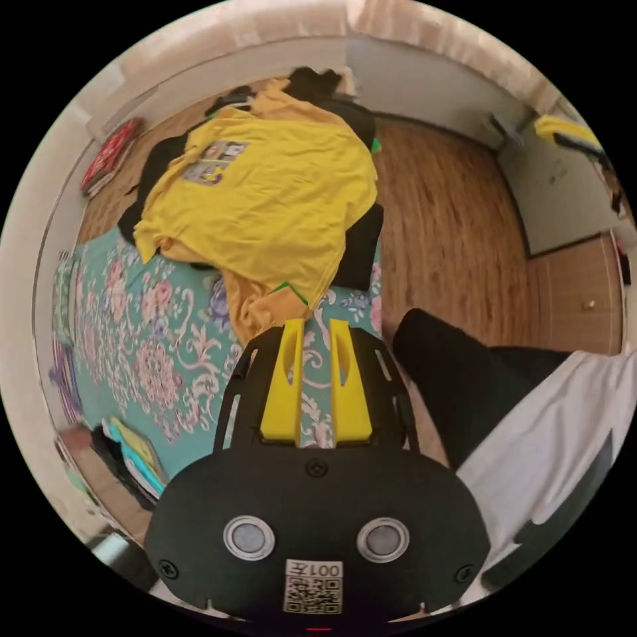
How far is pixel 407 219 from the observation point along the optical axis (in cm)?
100.7

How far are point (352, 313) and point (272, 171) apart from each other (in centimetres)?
37.5

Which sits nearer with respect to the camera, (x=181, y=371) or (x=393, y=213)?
(x=181, y=371)

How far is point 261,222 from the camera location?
1.102ft

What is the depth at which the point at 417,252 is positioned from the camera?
3.302ft

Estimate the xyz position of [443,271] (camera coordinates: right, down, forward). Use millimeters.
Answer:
(751, -329, 992)

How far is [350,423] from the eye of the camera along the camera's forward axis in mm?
65

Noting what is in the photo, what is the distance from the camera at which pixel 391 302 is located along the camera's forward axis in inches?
40.30

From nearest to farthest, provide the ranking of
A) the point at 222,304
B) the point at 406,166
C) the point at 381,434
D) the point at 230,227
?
the point at 381,434
the point at 230,227
the point at 222,304
the point at 406,166

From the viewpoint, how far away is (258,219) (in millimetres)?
335

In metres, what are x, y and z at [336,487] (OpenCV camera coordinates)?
(0.004, 0.047, 0.041)

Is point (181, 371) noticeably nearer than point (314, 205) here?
No

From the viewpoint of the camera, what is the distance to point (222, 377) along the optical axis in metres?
0.424

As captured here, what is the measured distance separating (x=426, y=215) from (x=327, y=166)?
1012 mm

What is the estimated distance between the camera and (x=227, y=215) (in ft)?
1.085

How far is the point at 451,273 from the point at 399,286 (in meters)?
0.384

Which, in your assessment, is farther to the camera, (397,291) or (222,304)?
(397,291)

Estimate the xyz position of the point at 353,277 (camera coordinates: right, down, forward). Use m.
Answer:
(0.063, -0.098, 0.373)

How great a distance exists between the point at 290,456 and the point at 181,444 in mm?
727

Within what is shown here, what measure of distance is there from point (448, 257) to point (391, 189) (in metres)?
0.588

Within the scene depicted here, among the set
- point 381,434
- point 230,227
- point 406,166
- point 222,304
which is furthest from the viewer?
point 406,166

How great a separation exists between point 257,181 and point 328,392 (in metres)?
0.502

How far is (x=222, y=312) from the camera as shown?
0.424 metres
